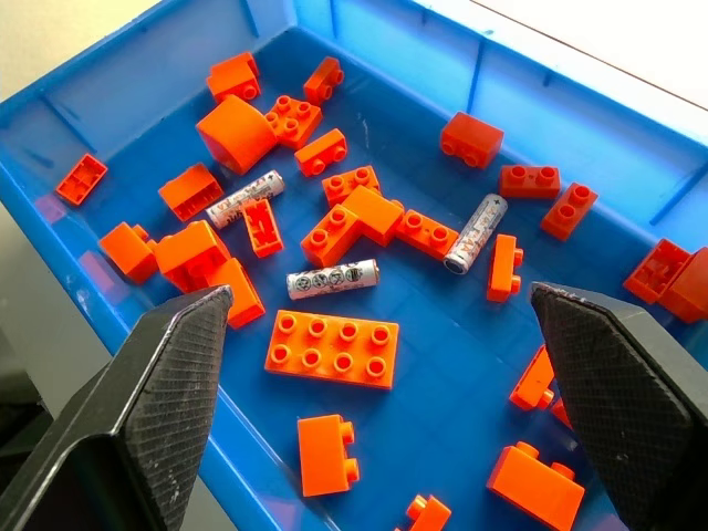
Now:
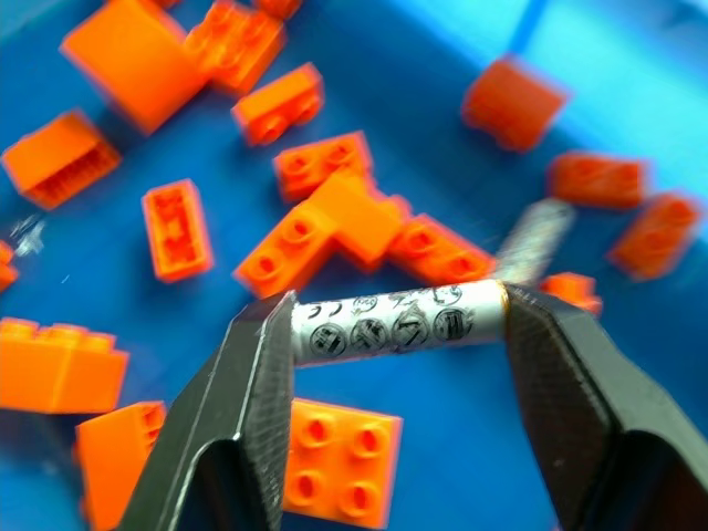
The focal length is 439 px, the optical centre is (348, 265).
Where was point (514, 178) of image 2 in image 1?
[475, 183]
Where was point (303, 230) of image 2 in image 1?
[341, 216]
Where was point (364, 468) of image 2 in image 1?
[378, 350]
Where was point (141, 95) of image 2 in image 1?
[240, 150]
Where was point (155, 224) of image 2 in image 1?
[250, 223]
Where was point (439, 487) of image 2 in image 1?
[431, 364]
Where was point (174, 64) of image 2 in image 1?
[259, 131]
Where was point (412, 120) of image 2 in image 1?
[407, 153]
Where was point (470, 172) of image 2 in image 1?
[446, 181]
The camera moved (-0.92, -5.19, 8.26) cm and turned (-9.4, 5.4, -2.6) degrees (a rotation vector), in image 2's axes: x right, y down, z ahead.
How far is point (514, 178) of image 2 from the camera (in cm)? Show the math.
Match in image 1: (475, 183)
Lens distortion: small
Without the rotation = (475, 183) rotated by (9.4, -5.4, 2.6) degrees = (441, 113)
Shift in x = 441 - 514 = -73 px
Pixels from centre = 441 - 348 = 93 px
Depth = (focal length * move right - pixels from centre * move ahead) / shift = (439 * (-0.92) - 93 * 8.26) / (-73) = (-403.88 - 768.18) / (-73) = -1172.06 / (-73) = 16.1 cm
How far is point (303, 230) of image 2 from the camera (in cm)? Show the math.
Match in image 1: (341, 216)
Lens distortion: small
Without the rotation = (341, 216) rotated by (9.4, -5.4, 2.6) degrees = (302, 139)
Shift in y = 139 - 230 = -91 px
Pixels from centre = 139 - 265 = -126 px
Depth = (focal length * move down - pixels from centre * move ahead) / shift = (439 * (-5.19) - (-126) * 8.26) / (-91) = (-2278.41 - (-1040.76)) / (-91) = -1237.65 / (-91) = 13.6 cm
